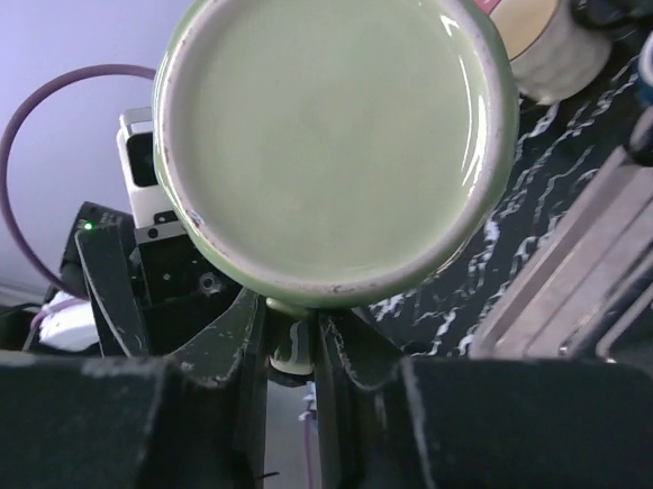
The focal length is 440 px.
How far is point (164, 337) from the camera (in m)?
0.241
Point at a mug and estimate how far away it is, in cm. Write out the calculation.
Pixel: (336, 98)
Edges: (154, 133), (516, 133)
Span in the image = 516 - 154 = 362 px
Real span: about 7.2 cm
Depth = focal length * real span / span in the image = 440 * 7.2 / 362 = 8.8 cm
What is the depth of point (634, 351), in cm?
30.3
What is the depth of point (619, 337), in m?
0.313
